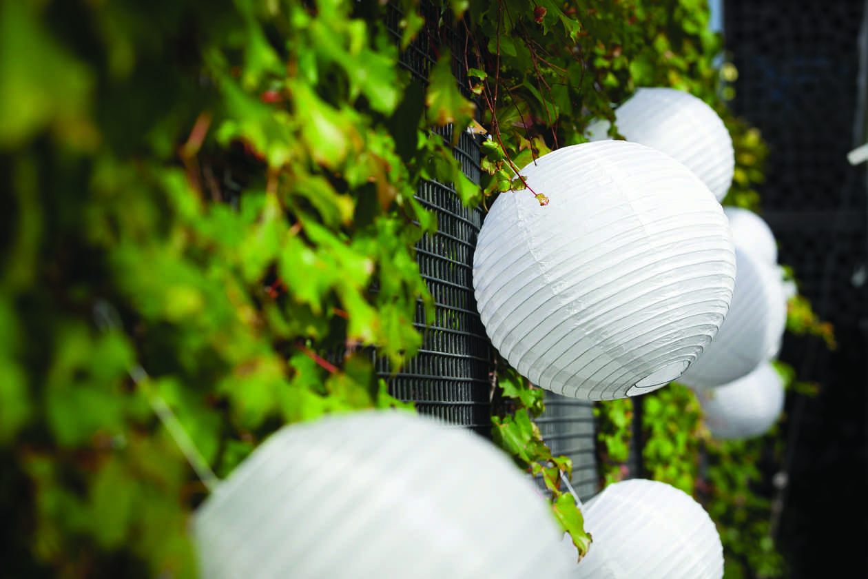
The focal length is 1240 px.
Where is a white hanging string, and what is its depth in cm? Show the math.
Location: (158, 402)
Edge pixels: (97, 302), (212, 491)
Size in the image = sqrt((212 - 97)**2 + (491 - 302)**2) = 221 px
True size ~ 17.5 cm
Distance from the camera = focal length * true size / size in the image = 1240 * 17.5 / 221 = 98.2 cm
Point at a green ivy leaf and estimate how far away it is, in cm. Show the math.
Location: (447, 97)
Edge pixels: (440, 56), (456, 134)
Size in the image = sqrt((456 - 440)**2 + (134 - 56)**2) = 80 px
True size ~ 8.0 cm
Distance from the camera = focal length * true size / size in the image = 1240 * 8.0 / 80 = 124.0 cm
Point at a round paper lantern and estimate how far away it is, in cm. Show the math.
Location: (603, 271)
Edge pixels: (501, 354), (705, 187)
Size in the image = sqrt((705 - 501)**2 + (354 - 187)**2) = 264 px
True size ~ 29.9 cm
Distance from the camera = focal length * true size / size in the image = 1240 * 29.9 / 264 = 140.4 cm
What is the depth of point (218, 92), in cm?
102.3
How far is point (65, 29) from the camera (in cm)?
86.4
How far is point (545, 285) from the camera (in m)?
1.412
